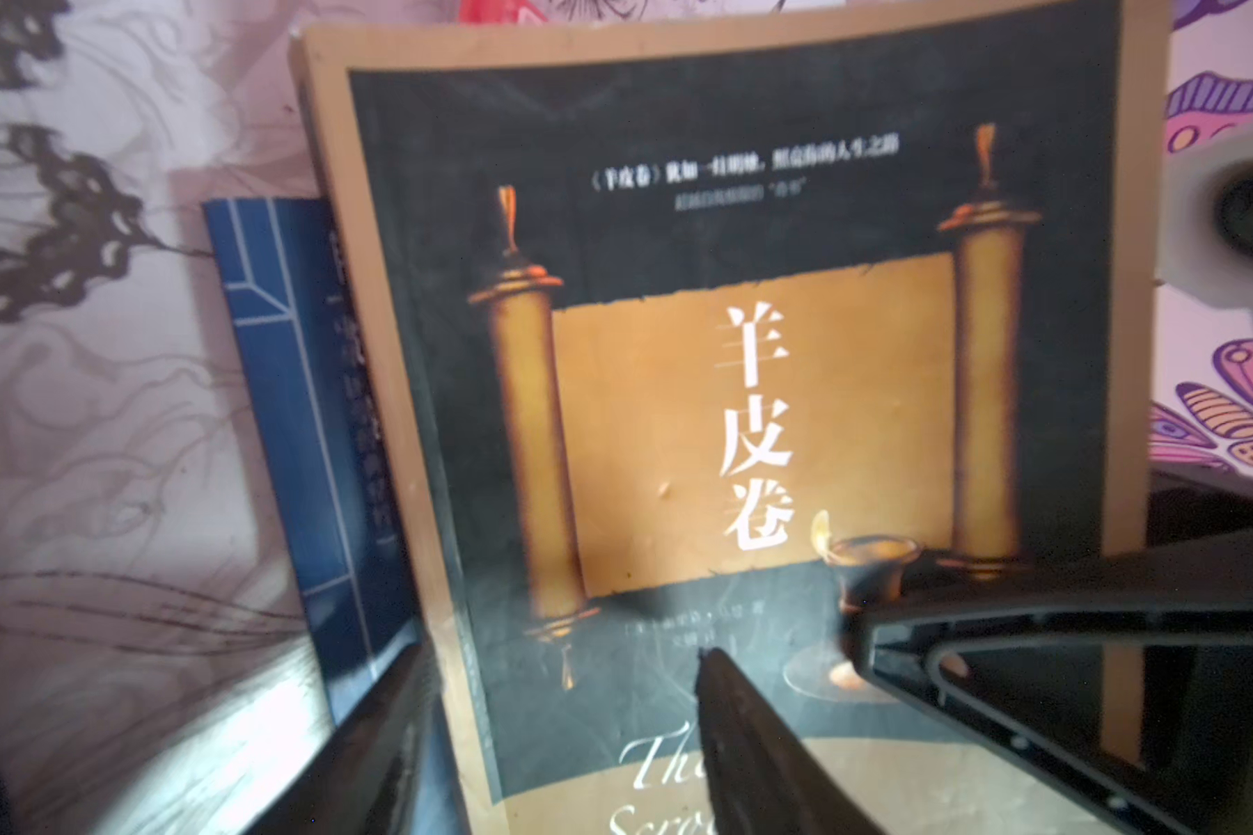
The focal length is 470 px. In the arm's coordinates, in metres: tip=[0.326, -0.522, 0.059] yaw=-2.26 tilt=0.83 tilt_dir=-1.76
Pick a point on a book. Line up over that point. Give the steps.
Book: pixel (752, 362)
Where the gripper would land: (537, 664)
Offset right in the image: about 0.033 m
Offset up in the image: about 0.059 m
Image right, in the arm's axes = (cos(yaw), sin(yaw)) = (cos(-2.26), sin(-2.26)) = (-0.636, -0.772)
Image up, in the arm's axes = (-sin(yaw), cos(yaw)) = (0.772, -0.636)
Move = offset right * image right + offset up * image up = 0.033 * (-0.636, -0.772) + 0.059 * (0.772, -0.636) = (0.025, -0.063) m
New position = tip + move = (0.326, -0.522) + (0.025, -0.063) = (0.351, -0.585) m
Distance to move = sqrt(0.025^2 + (-0.063)^2) = 0.068 m
Lined up to begin with (within 0.02 m)? 0.068 >= 0.02, so no
